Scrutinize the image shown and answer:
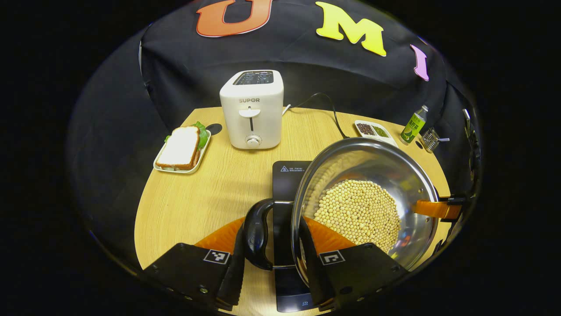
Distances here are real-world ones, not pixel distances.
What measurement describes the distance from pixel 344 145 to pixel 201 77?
1.710 ft

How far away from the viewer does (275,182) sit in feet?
0.70

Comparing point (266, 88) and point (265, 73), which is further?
point (265, 73)

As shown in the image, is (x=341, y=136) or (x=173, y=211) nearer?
(x=173, y=211)

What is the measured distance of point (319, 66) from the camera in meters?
0.38

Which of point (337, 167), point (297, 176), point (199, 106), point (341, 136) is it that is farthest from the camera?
point (199, 106)

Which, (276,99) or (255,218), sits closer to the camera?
(255,218)

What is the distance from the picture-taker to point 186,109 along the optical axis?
46.3 centimetres

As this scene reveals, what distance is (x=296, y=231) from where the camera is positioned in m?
0.10

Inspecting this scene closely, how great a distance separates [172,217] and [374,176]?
38.1cm

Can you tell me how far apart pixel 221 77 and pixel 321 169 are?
478 mm

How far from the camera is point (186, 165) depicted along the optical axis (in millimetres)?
233

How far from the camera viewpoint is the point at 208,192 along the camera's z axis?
234 mm

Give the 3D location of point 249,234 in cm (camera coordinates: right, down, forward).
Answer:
(-2.5, 6.9, 9.9)

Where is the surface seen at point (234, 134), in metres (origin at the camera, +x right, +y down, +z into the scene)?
(-0.091, -0.058, 0.268)

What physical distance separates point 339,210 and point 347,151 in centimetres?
9.7

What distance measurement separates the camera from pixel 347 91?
0.46m

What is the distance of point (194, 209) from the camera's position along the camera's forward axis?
0.21m

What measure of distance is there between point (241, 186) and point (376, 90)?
67.0cm

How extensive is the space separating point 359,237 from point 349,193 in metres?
0.08

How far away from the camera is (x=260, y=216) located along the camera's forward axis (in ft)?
0.39

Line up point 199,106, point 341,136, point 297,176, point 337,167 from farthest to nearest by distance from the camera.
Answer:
point 199,106 → point 341,136 → point 297,176 → point 337,167

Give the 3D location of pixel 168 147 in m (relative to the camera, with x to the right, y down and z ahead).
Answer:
(-0.254, -0.034, 0.247)
